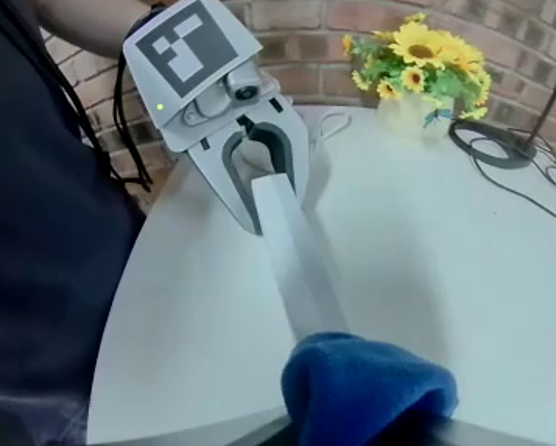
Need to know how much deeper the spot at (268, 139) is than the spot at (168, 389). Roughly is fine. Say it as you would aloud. Three inches
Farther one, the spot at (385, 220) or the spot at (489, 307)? The spot at (385, 220)
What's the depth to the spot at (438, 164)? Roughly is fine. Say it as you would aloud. Twelve inches
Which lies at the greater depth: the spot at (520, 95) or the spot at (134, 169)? The spot at (134, 169)
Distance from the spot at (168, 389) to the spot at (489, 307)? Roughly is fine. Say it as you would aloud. Twelve inches
